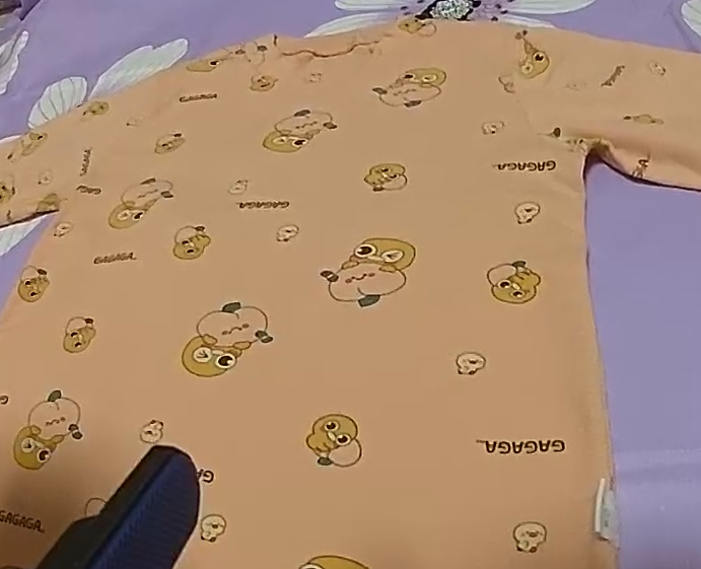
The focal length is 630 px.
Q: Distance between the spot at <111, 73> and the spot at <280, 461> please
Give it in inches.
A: approximately 17.7 inches
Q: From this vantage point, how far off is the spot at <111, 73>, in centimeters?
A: approximately 55.9 centimeters
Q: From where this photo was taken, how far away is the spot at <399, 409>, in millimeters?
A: approximately 281 millimeters
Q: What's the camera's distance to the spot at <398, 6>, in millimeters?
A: approximately 518 millimeters
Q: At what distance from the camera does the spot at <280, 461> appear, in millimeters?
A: approximately 280 millimeters
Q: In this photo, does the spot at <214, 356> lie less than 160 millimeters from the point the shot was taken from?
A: no
